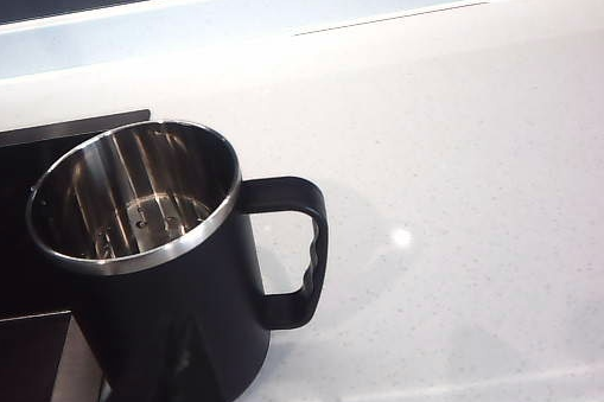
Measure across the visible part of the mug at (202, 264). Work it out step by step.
True span ≈ 12.5 cm
Endpoints: (128, 124), (258, 369)
Span in the image = √((258 − 128)² + (369 − 124)²) = 277 px
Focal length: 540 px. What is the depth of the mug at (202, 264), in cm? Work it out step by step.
Depth = focal length × true span ÷ span in the image = 540 × 12.5 ÷ 277 = 24.4 cm
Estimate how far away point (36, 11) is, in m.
0.540
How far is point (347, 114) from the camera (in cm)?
41.5
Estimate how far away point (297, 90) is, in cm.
45.4
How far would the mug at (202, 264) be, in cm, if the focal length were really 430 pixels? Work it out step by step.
Depth = focal length × true span ÷ span in the image = 430 × 12.5 ÷ 277 = 19.4 cm
